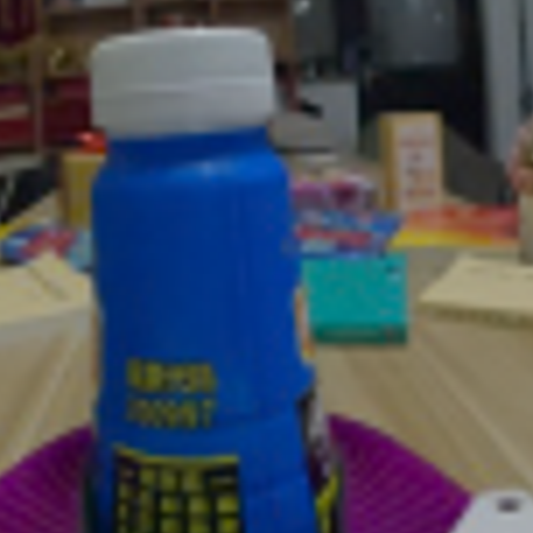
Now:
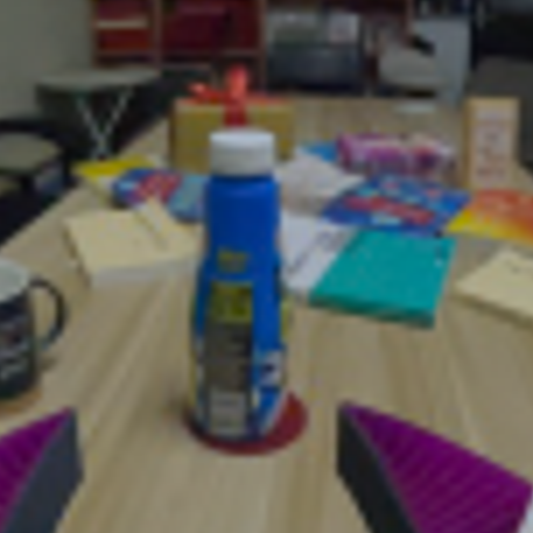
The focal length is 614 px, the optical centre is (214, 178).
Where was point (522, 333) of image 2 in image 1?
[514, 332]
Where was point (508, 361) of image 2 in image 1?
[511, 362]
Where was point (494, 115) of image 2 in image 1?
[416, 132]
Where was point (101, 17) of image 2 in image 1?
out of view
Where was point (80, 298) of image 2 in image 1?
out of view
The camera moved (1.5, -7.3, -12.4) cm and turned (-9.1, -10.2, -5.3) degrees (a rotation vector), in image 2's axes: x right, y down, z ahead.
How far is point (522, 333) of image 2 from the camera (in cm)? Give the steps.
Match in image 1: (514, 332)
Lens distortion: too large to triangulate
Depth: about 57.2 cm
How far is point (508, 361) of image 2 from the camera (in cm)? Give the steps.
Match in image 1: (511, 362)
Lens distortion: too large to triangulate
Depth: about 52.9 cm
